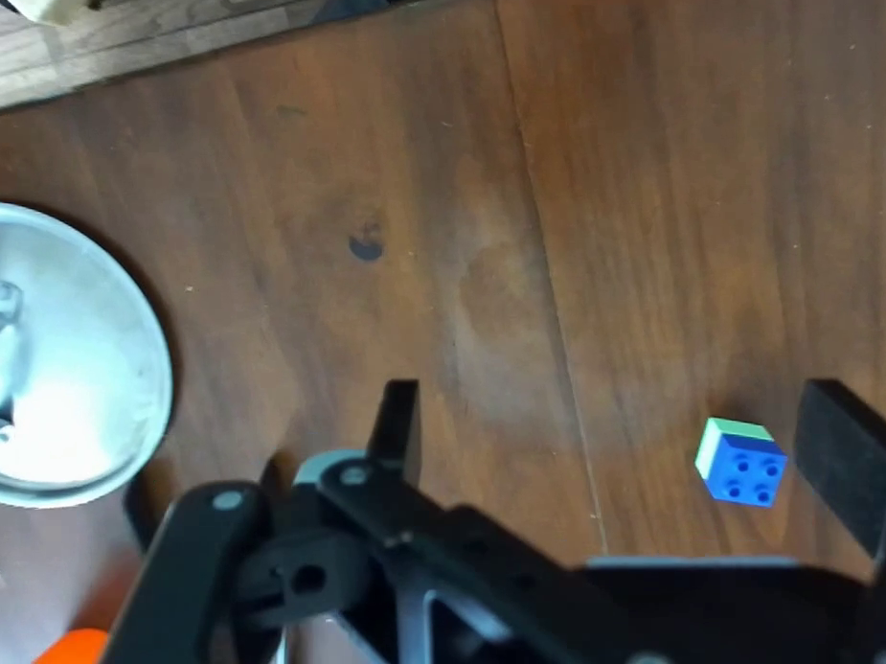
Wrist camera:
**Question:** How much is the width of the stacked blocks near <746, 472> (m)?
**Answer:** Close to 0.050 meters.

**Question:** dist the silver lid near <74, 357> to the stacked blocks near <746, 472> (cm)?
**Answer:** 39.4 centimeters

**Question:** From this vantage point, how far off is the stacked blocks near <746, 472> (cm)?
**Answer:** About 37.7 centimeters from the camera.

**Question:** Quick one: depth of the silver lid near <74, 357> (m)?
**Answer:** Looks like 0.423 meters.

